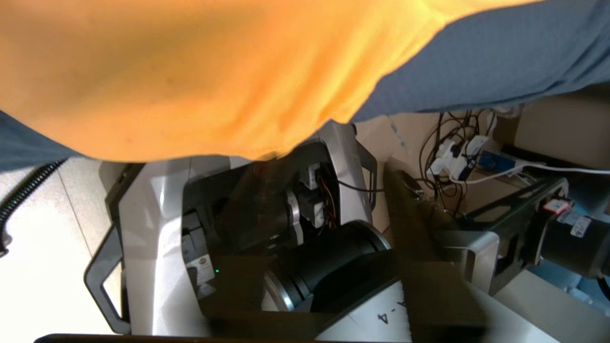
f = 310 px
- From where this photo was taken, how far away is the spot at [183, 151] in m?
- about 0.151 m
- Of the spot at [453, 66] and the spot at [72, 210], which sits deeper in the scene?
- the spot at [72, 210]
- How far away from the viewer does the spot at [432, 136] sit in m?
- about 1.104 m
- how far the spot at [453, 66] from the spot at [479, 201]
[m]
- about 1.206 m
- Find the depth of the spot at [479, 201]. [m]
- about 1.246 m
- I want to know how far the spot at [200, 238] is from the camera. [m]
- about 0.542 m
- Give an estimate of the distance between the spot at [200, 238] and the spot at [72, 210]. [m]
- about 0.273 m
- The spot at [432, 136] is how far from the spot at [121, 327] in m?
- about 1.031 m
